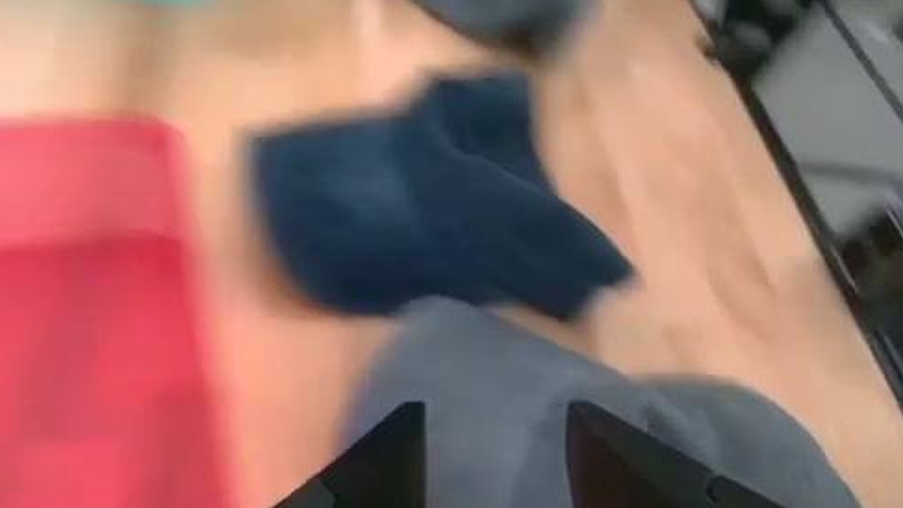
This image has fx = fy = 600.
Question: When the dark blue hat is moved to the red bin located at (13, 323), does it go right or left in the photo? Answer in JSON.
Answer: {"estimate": "left"}

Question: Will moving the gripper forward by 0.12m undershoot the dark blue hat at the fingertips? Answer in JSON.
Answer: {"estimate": true}

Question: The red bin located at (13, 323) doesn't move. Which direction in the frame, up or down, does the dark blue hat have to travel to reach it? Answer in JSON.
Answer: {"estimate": "down"}

